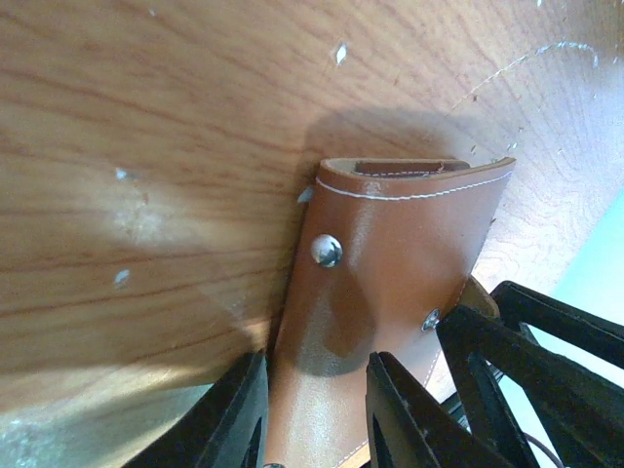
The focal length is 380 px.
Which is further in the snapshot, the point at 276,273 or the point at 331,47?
the point at 276,273

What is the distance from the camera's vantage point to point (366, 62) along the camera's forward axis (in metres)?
0.07

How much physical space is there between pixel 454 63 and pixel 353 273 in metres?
0.06

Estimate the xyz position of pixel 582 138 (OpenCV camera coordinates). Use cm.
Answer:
(16.3, -5.7, 22.5)

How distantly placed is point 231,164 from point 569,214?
35.3 cm

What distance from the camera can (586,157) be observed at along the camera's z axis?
25.7 centimetres

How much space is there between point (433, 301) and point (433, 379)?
0.598 feet

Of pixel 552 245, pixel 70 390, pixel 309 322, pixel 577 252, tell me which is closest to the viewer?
pixel 70 390

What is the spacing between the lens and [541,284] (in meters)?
0.43

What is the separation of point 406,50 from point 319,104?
0.03 metres

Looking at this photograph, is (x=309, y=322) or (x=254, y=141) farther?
(x=309, y=322)

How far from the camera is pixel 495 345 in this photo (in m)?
0.11

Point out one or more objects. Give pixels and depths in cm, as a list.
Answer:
- closed card holder [389,254]: 8.6 cm

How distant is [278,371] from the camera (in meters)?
0.10

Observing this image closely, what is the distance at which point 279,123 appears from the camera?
0.07 m

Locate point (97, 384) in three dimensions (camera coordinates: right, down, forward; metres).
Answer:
(-0.037, 0.026, 0.066)

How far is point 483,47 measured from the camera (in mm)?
99

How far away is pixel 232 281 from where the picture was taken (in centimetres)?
7.7
